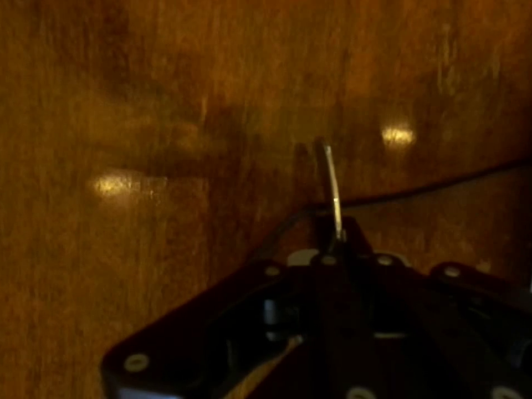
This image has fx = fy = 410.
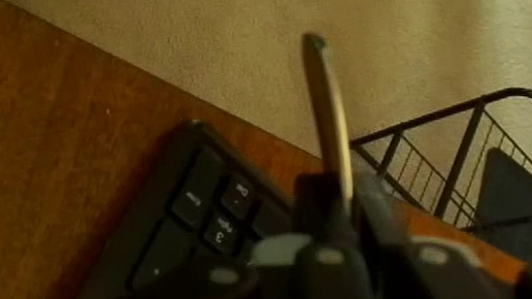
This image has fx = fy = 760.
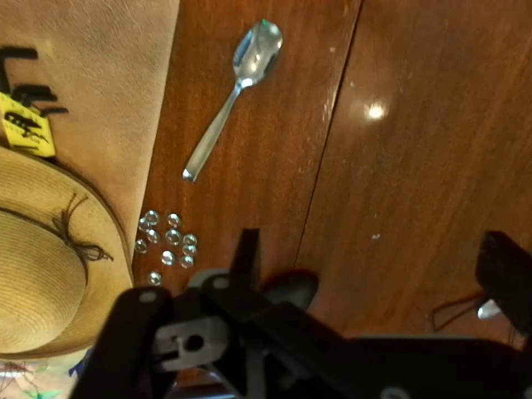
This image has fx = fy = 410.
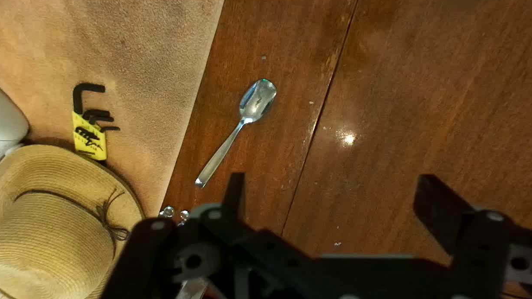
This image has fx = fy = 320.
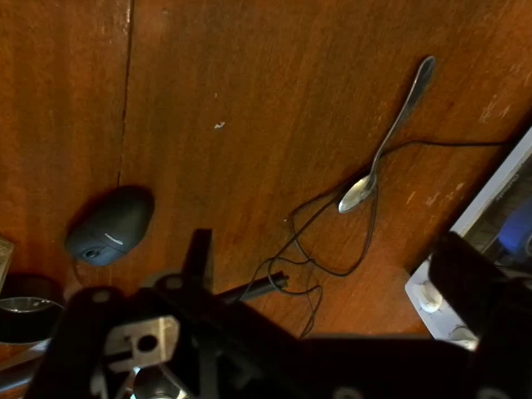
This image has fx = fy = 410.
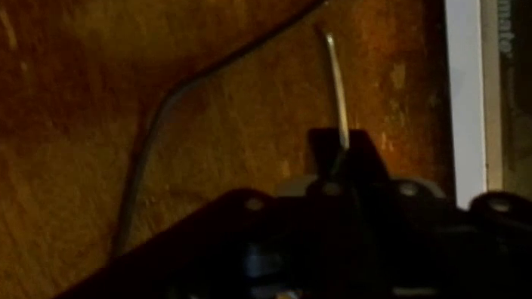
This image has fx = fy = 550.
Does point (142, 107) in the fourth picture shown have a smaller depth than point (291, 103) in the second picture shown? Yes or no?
Yes
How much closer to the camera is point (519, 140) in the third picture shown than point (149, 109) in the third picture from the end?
2.5 inches
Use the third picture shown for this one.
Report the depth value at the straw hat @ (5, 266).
17.5 inches
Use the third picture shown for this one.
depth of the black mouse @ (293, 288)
20.7 inches
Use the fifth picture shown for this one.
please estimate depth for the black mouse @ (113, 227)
15.1 inches
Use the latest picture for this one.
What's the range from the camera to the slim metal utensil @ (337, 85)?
9.2 inches
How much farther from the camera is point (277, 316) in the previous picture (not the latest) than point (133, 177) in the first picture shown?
17.6 inches
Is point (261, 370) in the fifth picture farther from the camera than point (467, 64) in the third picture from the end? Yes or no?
No
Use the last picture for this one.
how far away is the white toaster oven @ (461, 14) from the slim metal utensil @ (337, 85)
2.2 inches
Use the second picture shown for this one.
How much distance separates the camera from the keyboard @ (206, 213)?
12.8 inches
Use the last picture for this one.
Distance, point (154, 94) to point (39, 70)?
1.6 inches
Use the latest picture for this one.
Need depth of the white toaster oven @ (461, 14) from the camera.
8.6 inches
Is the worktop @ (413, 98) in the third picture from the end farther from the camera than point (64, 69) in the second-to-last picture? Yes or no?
Yes
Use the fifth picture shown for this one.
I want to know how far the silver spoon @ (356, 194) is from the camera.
19.5 inches
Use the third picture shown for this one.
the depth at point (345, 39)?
15.3 inches
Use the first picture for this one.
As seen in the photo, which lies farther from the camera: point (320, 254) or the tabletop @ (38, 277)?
The tabletop @ (38, 277)
